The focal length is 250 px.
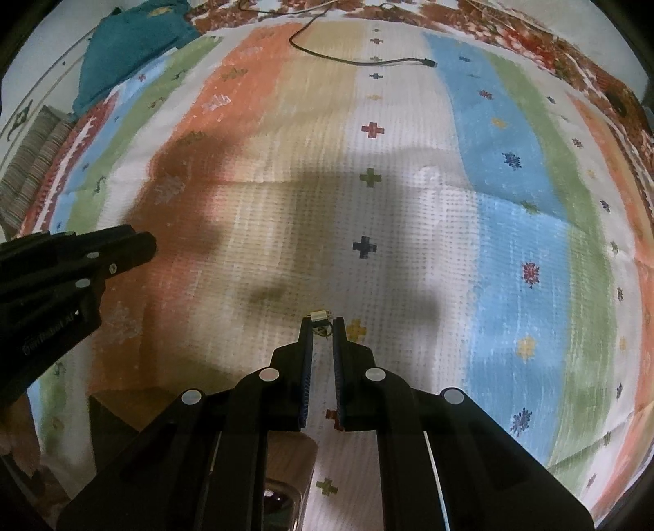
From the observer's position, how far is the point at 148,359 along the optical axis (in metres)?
0.152

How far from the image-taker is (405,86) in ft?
0.708

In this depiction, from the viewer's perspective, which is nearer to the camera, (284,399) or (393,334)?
(284,399)

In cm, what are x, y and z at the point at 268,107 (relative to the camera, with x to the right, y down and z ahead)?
(-6.0, -16.7, 22.0)

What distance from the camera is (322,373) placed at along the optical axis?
5.76 inches

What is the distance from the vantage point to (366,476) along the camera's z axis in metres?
0.119

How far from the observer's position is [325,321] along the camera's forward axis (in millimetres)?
123

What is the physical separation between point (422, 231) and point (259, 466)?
0.537 feet

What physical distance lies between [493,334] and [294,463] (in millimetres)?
157

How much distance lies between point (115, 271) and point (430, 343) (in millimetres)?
181

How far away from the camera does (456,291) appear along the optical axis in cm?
15.1

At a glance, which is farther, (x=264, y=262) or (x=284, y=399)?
(x=264, y=262)

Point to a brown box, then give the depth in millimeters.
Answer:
[285,457], 125 millimeters

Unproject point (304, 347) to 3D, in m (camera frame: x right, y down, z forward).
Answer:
(-0.009, 0.031, 0.095)

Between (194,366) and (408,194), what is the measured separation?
19.9 cm

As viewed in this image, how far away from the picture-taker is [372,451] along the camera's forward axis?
0.125 m

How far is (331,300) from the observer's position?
160mm

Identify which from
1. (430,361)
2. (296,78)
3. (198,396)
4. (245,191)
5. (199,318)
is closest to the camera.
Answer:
(198,396)
